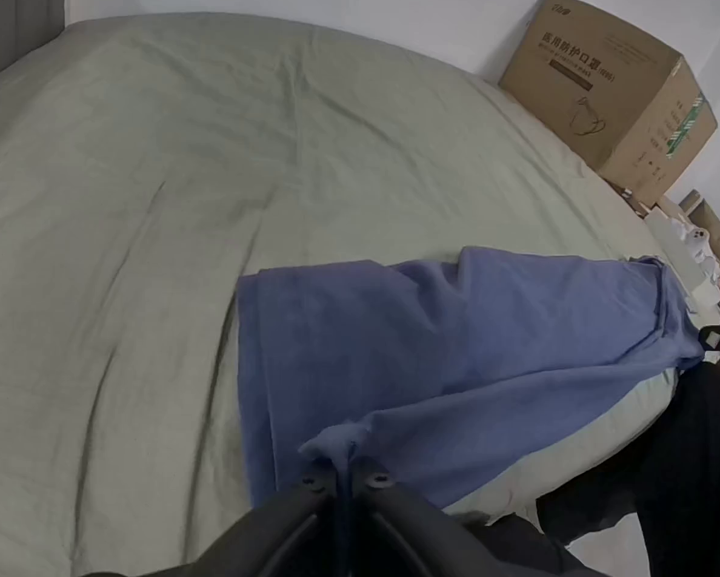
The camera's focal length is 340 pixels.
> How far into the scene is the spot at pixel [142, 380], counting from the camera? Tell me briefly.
Estimated at 5.4 inches.
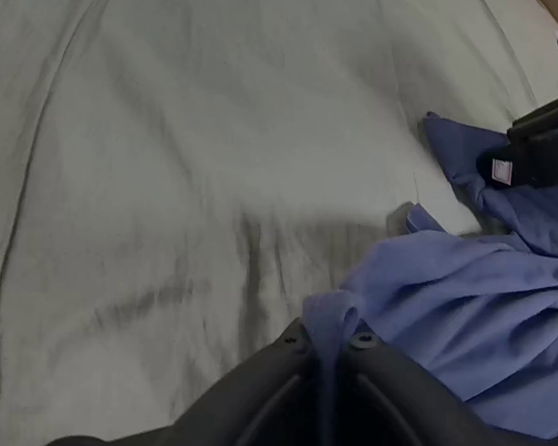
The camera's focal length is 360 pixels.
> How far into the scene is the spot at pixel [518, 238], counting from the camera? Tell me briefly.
Estimated at 9.4 inches.
